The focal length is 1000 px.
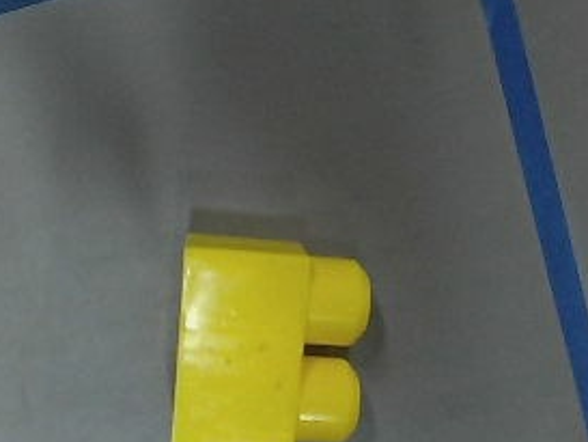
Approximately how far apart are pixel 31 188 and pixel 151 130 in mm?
42

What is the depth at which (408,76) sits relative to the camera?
31.6 centimetres

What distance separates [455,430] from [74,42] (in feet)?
0.577

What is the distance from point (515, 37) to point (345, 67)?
5.4 centimetres

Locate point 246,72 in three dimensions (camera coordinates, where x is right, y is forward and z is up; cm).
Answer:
(-1.5, 31.3, 4.6)

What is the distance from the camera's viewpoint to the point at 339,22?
1.025ft

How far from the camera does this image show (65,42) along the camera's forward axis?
0.307 metres

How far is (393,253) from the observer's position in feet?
1.061

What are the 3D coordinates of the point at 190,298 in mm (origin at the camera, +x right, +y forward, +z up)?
(-30, 289, -23)

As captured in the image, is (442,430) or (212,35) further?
(442,430)

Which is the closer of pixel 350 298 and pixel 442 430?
pixel 350 298

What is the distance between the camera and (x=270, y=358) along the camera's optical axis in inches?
11.56

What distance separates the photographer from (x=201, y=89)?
1.024 ft

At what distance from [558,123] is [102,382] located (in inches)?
6.64

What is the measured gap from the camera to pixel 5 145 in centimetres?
31.0

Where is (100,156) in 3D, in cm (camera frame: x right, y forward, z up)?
(-6.1, 31.3, 2.0)

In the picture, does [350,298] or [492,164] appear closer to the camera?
[350,298]

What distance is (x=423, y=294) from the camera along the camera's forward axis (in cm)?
32.6

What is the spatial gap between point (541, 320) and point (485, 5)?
10.3cm

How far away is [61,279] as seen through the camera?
0.317 meters

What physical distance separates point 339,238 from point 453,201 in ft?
0.126
